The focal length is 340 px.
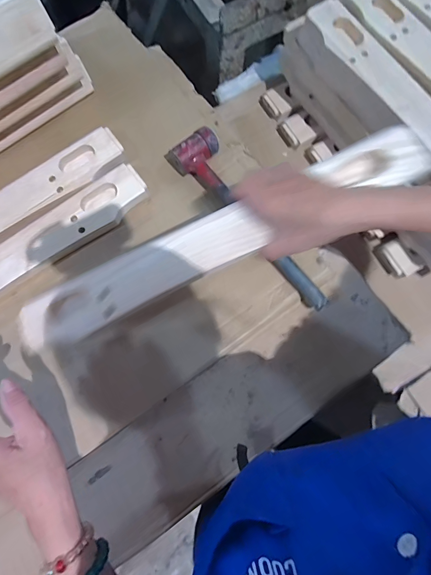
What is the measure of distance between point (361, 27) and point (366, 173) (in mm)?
293

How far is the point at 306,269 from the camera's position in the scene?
19.21 inches

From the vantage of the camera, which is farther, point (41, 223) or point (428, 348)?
point (428, 348)

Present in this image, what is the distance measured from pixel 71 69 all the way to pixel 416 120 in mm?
497

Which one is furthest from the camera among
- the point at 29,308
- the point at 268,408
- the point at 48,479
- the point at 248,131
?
the point at 248,131

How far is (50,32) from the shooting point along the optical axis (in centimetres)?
37.9

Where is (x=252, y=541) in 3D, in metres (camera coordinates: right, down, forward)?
(0.022, 0.157, 0.220)

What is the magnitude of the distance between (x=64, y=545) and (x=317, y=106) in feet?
2.27

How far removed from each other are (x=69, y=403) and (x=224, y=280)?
0.27 meters

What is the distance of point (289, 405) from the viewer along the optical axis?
46.1 centimetres

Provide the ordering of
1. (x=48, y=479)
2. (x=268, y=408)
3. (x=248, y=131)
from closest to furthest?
(x=48, y=479)
(x=268, y=408)
(x=248, y=131)

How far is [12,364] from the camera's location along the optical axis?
463mm

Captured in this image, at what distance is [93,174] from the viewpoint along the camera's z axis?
0.49m

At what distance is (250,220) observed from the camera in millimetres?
362

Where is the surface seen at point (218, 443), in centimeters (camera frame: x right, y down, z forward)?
(0.3, 20.2, 45.0)

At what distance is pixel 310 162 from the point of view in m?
0.63

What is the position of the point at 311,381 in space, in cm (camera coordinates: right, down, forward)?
(12.9, 12.6, 46.8)

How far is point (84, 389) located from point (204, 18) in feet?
2.22

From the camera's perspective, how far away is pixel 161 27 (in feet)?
4.37

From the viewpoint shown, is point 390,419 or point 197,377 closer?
point 197,377

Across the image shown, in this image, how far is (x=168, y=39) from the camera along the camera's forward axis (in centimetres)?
136.9

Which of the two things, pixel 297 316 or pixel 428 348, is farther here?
pixel 428 348

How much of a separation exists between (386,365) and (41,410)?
1.716 feet
